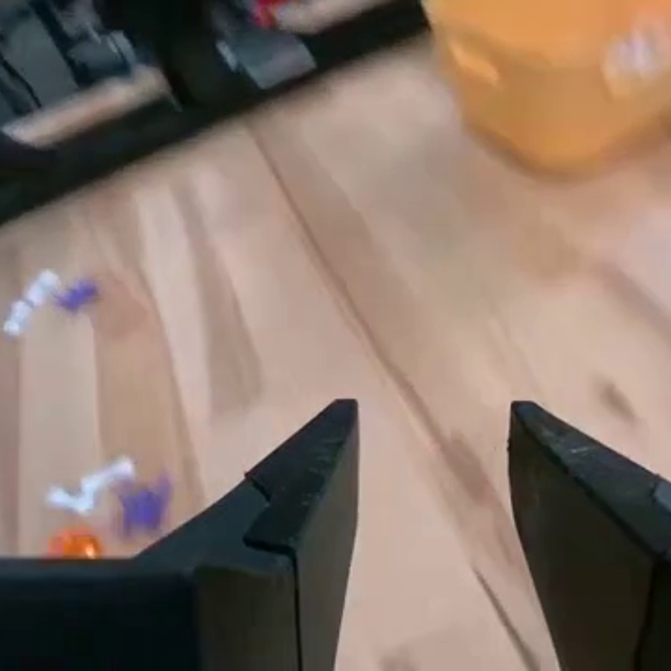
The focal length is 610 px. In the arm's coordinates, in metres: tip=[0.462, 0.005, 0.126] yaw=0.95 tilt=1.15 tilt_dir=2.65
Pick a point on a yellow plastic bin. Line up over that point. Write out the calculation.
Yellow plastic bin: at (571, 71)
Spot straight below the gripper: (524, 646)
Error right in the picture ≈ 0.067 m
Error up in the picture ≈ 0.229 m
Picture right, in the arm's axes = (cos(yaw), sin(yaw)) = (cos(0.95), sin(0.95)) = (0.582, 0.813)
Picture up, in the arm's axes = (-sin(yaw), cos(yaw)) = (-0.813, 0.582)
Move = error right × picture right + error up × picture up = 0.067 × (0.582, 0.813) + 0.229 × (-0.813, 0.582) = (-0.147, 0.188) m
Target = tip + move = (0.462, 0.005) + (-0.147, 0.188) = (0.315, 0.193) m
Length of the move = √((-0.147)² + 0.188²) = 0.239 m
Lined up to begin with (within 0.02 m)? 0.239 ≥ 0.02, so no
